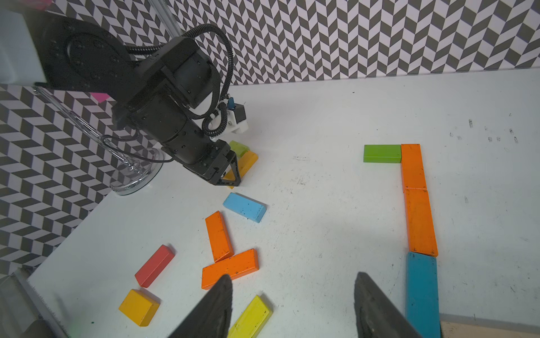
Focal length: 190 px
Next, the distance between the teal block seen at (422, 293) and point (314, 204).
The distance is about 6.6 inches.
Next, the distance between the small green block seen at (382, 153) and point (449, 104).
The distance is about 7.2 inches.
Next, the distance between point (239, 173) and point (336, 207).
The distance is about 7.9 inches.
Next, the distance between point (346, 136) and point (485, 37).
The distance is about 12.7 inches.
